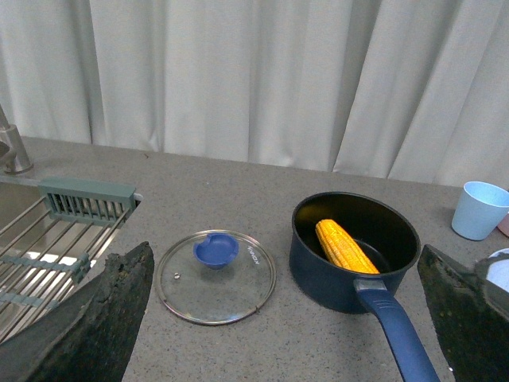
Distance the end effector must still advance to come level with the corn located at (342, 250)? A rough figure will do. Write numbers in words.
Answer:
two hundred fifty-four millimetres
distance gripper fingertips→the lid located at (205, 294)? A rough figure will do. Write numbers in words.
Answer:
three hundred forty-nine millimetres
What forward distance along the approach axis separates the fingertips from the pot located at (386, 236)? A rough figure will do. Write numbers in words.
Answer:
three hundred three millimetres
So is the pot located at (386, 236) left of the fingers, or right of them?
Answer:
right
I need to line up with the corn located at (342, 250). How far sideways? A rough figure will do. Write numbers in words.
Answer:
right: one hundred nine millimetres
